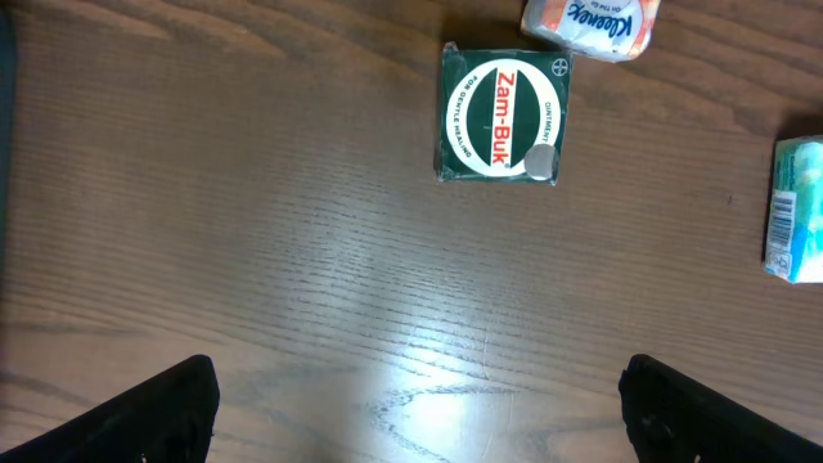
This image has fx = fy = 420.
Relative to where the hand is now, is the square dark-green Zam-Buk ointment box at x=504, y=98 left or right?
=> right
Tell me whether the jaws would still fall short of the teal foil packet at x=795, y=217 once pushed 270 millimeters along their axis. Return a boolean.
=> false
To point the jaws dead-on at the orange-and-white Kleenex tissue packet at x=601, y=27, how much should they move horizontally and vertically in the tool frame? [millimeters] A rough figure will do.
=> right: 84 / up: 73
